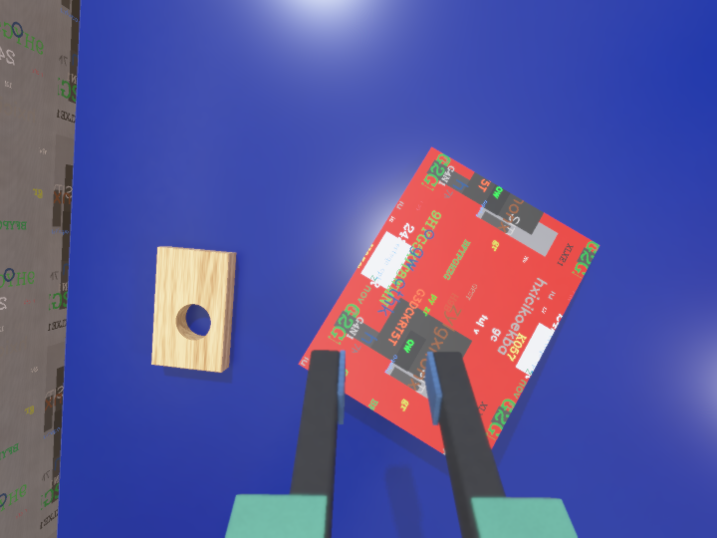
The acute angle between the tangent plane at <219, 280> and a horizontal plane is 0°.
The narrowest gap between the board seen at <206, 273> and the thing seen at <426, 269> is 44 millimeters.
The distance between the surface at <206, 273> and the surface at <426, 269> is 111 millimeters.
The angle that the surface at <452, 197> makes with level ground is 14°.
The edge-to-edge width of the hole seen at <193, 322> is 19 millimeters.
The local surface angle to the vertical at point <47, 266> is 0°.
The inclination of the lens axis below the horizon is 83°.
